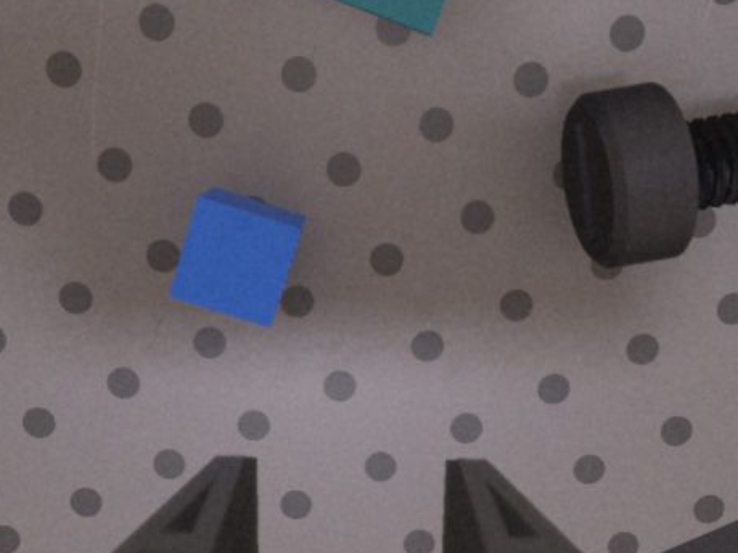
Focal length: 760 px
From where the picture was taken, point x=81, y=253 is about 18.2 cm away.
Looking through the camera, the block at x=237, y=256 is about 16.1 cm away.
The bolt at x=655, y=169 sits 14.6 cm from the camera.
